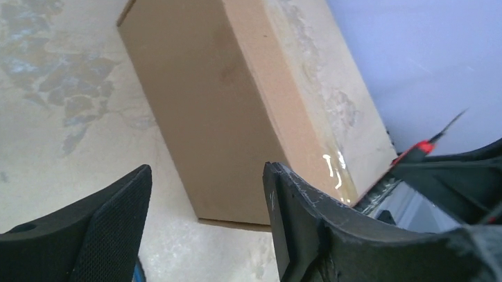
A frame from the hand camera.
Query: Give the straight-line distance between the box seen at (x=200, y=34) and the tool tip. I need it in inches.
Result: 5.3 in, roughly.
